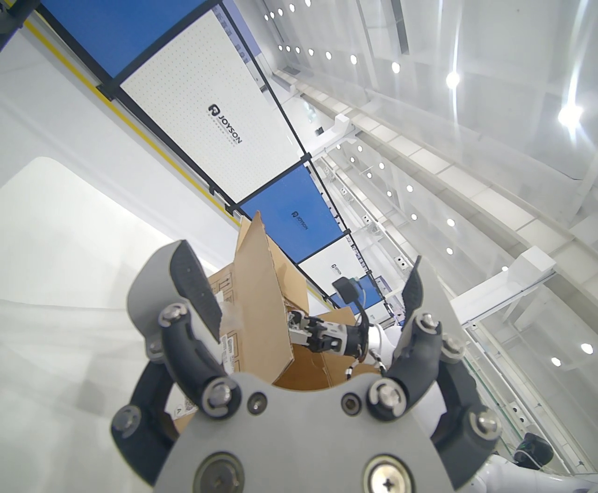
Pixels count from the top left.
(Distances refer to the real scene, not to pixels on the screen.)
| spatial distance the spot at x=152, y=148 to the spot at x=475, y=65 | 4.96 meters |
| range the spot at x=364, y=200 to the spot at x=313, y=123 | 3.15 meters |
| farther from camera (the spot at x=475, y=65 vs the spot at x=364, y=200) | the spot at x=364, y=200 |
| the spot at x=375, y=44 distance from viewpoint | 4.90 meters |
